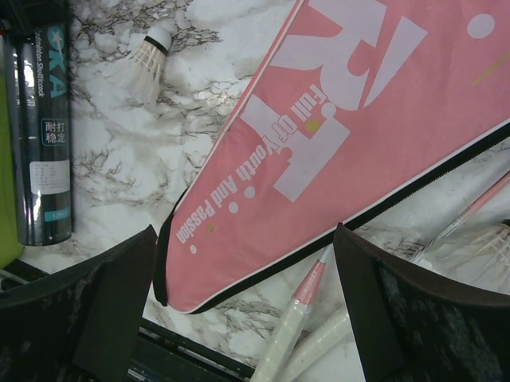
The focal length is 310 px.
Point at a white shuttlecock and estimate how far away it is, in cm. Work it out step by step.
Location: (137, 72)
Endpoints: (127, 90), (166, 30)
Size in pixels = √((166 − 127)² + (90 − 30)²) = 72 px
Physical size ≈ 8.0 cm
Distance = focal length × physical size / size in pixels = 310 × 8.0 / 72 = 34.4 cm
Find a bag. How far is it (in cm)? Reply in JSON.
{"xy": [372, 95], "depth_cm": 25.1}
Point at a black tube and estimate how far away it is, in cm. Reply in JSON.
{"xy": [36, 57], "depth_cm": 37.5}
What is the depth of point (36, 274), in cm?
53.1
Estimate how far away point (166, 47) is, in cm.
34.4
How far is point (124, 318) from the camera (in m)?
0.11
